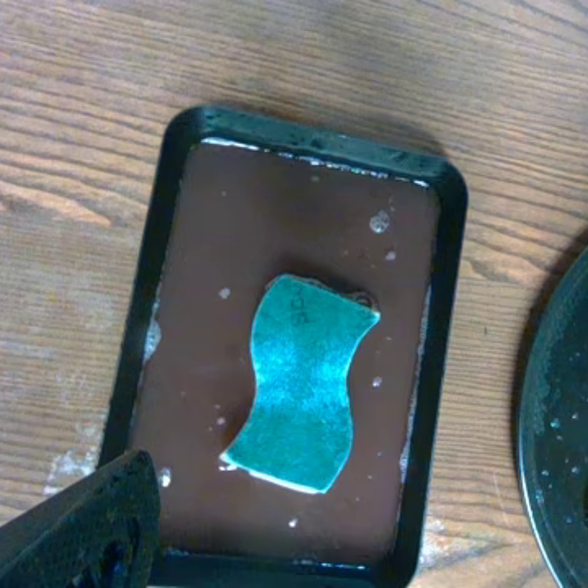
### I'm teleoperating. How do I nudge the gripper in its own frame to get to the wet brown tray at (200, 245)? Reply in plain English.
It's 4.3 in to the left, 1.9 in down and 9.7 in forward.

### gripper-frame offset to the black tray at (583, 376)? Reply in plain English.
Measured from the fingertips in the gripper's own frame, the black tray at (583, 376) lies 6.0 in to the right, 5.9 in down and 9.7 in forward.

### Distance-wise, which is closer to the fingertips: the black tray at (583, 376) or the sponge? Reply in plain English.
Closest is the sponge.

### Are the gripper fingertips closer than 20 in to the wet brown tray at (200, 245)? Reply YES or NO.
YES

